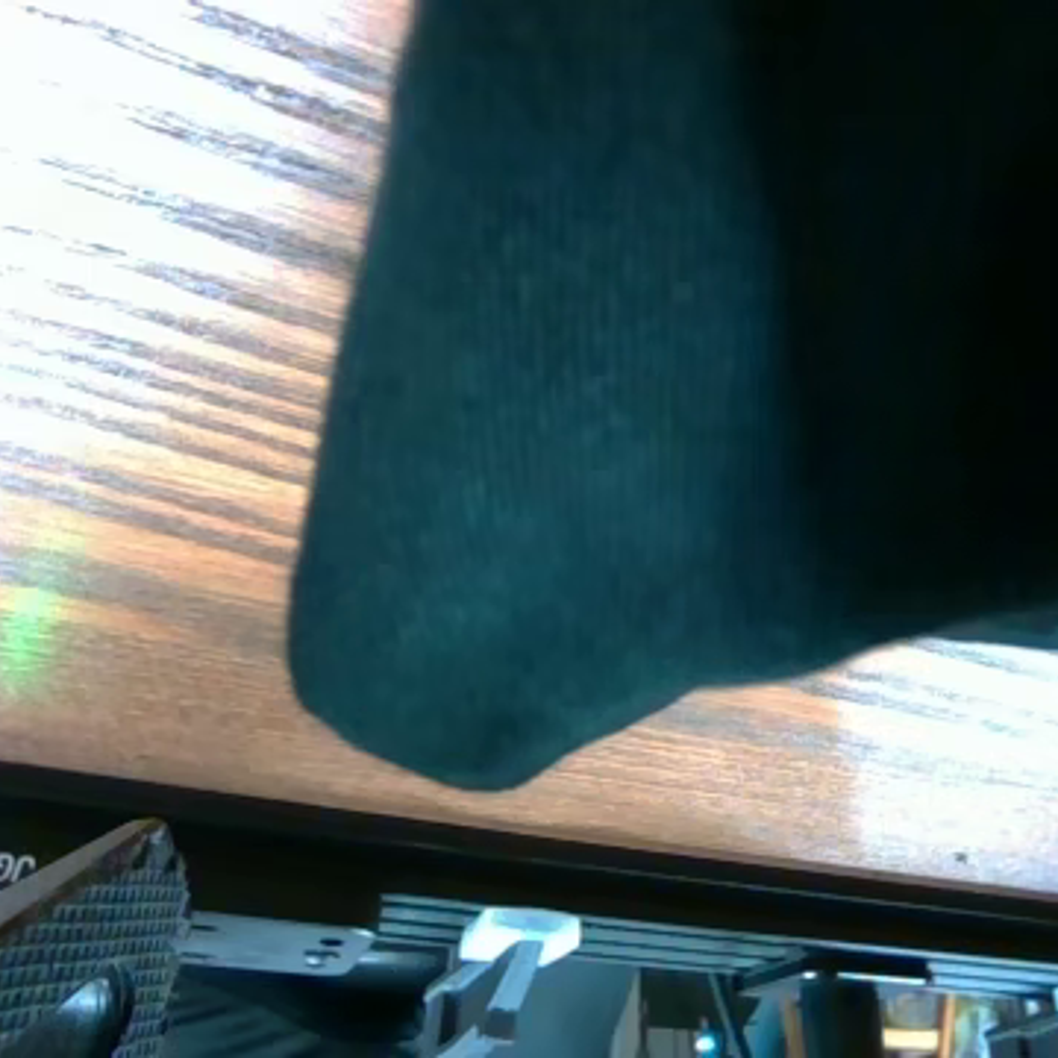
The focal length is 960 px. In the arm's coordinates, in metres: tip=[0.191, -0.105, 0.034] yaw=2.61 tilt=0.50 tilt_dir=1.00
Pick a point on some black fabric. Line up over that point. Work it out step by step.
Black fabric: pixel (745, 307)
Where the gripper would land: (650, 604)
Gap right in the image ≈ 0.009 m
Gap up in the image ≈ 0.036 m
Image right, in the arm's axes = (cos(yaw), sin(yaw)) = (cos(2.61), sin(2.61)) = (-0.862, 0.507)
Image up, in the arm's axes = (-sin(yaw), cos(yaw)) = (-0.507, -0.862)
Move = gap right × image right + gap up × image up = 0.009 × (-0.862, 0.507) + 0.036 × (-0.507, -0.862) = (-0.026, -0.026) m
Target = tip + move = (0.191, -0.105) + (-0.026, -0.026) = (0.165, -0.131) m
Length of the move = √((-0.026)² + (-0.026)²) = 0.037 m
Lined up before the move (within 0.02 m)? 0.037 ≥ 0.02, so no
